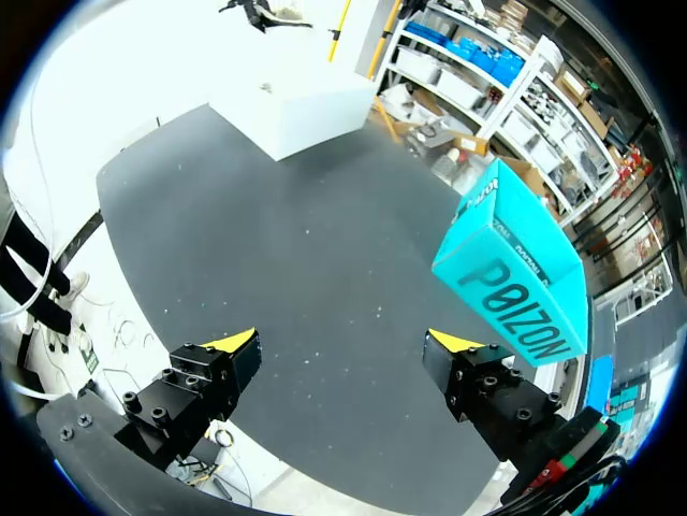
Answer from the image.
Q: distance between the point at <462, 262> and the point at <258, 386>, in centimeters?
Approximately 35.4 cm.
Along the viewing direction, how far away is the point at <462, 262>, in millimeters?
Approximately 335 mm.
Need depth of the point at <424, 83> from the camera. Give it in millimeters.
Approximately 1555 mm.
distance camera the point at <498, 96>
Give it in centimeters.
Approximately 132.9 cm.
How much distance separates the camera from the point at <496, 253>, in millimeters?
Approximately 278 mm.
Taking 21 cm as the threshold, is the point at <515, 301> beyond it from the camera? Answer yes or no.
Yes.
